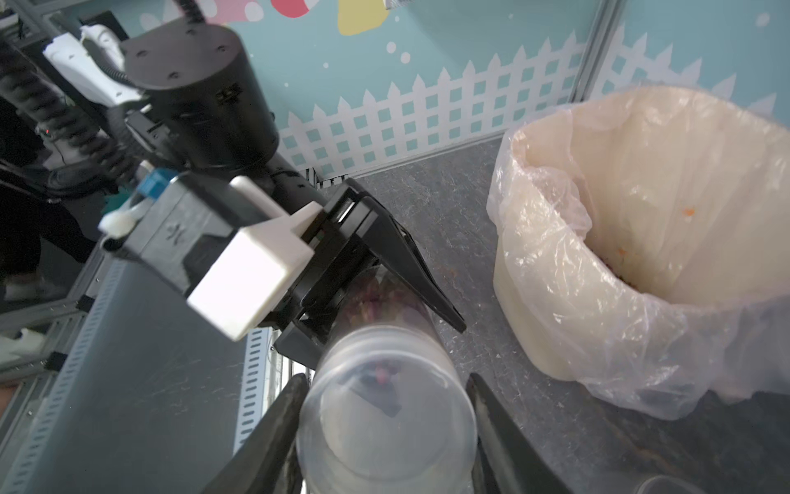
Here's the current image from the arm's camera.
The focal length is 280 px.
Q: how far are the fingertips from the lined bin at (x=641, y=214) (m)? 0.41 m
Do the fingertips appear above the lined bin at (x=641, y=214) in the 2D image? no
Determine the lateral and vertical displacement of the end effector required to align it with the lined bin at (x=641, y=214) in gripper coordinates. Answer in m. right: 0.31 m and down: 0.04 m
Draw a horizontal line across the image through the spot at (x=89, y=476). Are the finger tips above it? yes
